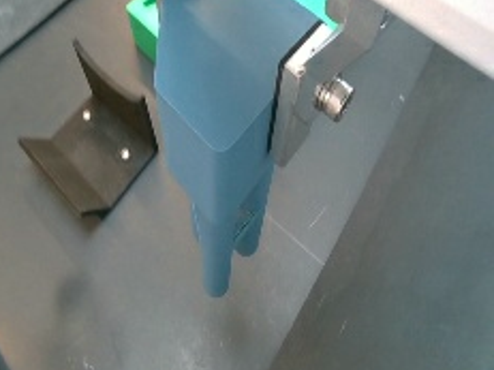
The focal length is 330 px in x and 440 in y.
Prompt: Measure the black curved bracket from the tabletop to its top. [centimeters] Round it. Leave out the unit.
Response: 6

